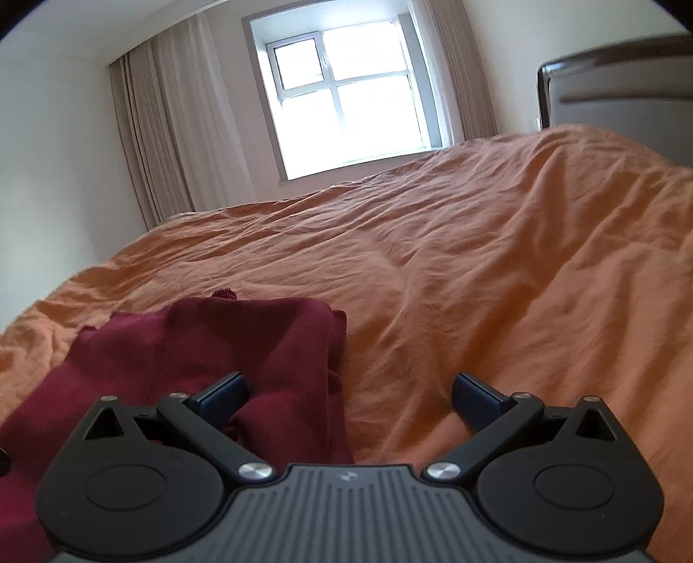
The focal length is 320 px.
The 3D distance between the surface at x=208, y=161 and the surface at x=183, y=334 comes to 2746 mm.
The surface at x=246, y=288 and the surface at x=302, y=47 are 3531 mm apart.
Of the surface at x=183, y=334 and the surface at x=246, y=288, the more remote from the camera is the surface at x=246, y=288.
